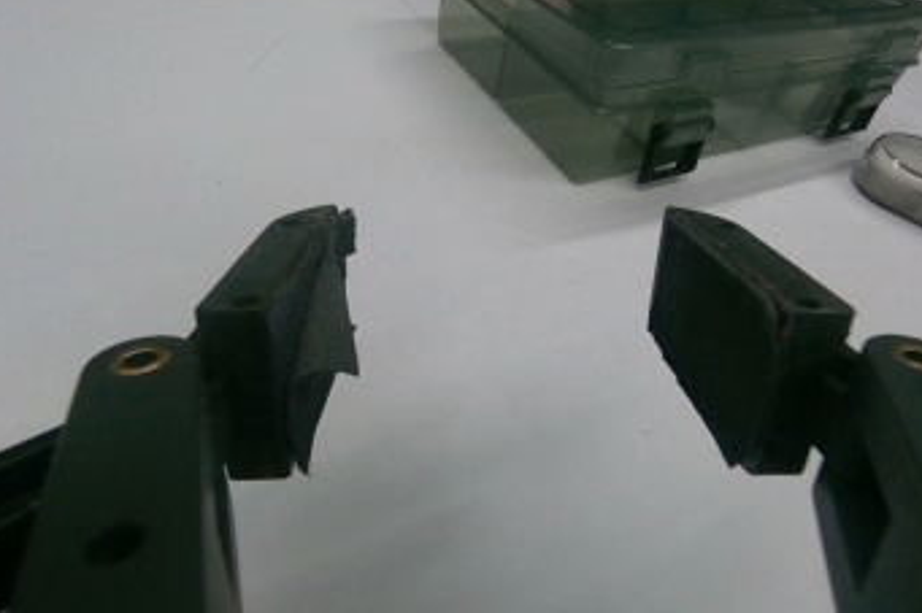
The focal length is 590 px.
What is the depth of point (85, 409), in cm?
6.3
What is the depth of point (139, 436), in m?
0.060
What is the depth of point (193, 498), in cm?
5.3
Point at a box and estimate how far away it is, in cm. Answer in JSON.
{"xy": [655, 66], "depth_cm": 19.7}
